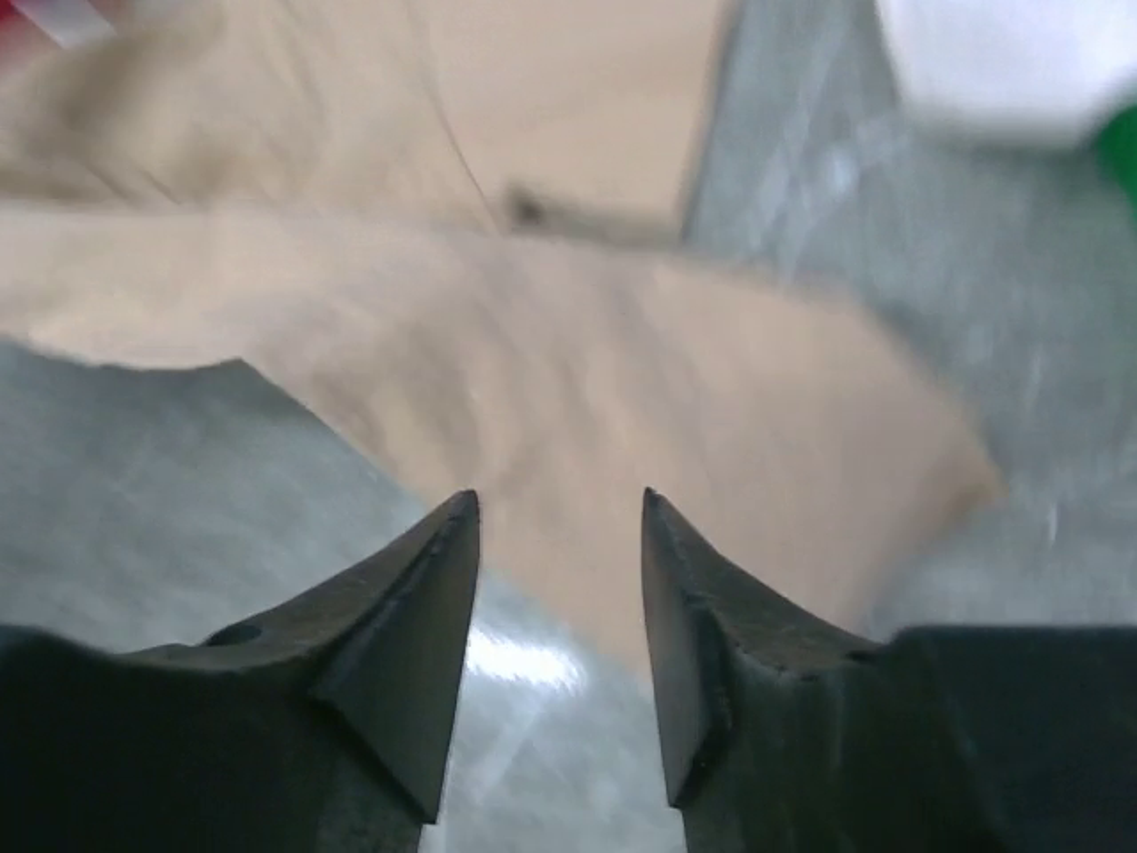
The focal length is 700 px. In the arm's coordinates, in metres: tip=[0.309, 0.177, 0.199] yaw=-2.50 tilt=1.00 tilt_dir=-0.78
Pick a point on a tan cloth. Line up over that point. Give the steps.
Tan cloth: pixel (791, 443)
Where the gripper would land: (665, 504)
Gap right in the picture ≈ 0.057 m
Gap up in the picture ≈ 0.028 m
Picture right, in the arm's axes = (cos(yaw), sin(yaw)) = (cos(-2.50), sin(-2.50)) = (-0.801, -0.598)
Picture up, in the arm's axes = (-sin(yaw), cos(yaw)) = (0.598, -0.801)
Move = gap right × picture right + gap up × picture up = 0.057 × (-0.801, -0.598) + 0.028 × (0.598, -0.801) = (-0.029, -0.057) m
Goal = tip + move = (0.309, 0.177) + (-0.029, -0.057) = (0.280, 0.120) m
Distance to move = √((-0.029)² + (-0.057)²) = 0.064 m
Lined up before moving (within 0.02 m)? 0.064 ≥ 0.02, so no
